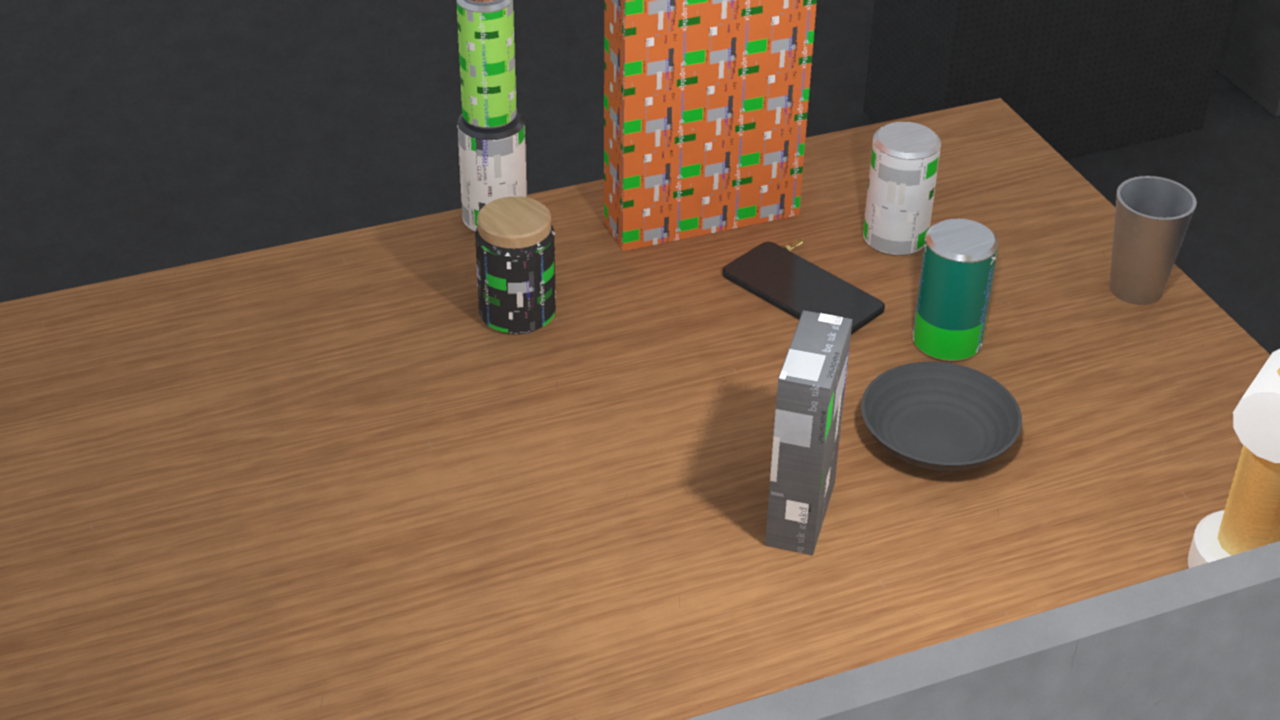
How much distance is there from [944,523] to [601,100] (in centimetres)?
223.3

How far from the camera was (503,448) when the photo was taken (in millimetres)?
1644

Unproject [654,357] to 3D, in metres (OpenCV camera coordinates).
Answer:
(0.014, -0.002, 1.748)

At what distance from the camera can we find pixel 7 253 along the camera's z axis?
3.256m

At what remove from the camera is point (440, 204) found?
3.394m

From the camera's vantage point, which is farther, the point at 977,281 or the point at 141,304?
the point at 141,304

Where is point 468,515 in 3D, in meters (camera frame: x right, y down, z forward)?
(-0.145, 0.131, 1.577)

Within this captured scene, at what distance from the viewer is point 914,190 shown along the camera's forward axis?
182.8 cm

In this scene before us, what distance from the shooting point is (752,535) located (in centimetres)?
156.3

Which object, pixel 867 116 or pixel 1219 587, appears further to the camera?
pixel 867 116

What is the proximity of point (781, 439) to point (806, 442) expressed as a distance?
2.0cm

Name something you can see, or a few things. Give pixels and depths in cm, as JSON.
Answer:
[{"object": "box", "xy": [807, 431], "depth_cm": 146.5}]

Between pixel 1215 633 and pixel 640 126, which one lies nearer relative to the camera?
pixel 1215 633

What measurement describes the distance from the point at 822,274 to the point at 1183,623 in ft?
3.290

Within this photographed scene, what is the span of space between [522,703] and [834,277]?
610mm

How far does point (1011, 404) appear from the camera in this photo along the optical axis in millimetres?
1656

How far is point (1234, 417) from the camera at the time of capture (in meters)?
1.418

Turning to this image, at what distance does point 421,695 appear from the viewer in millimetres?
1421
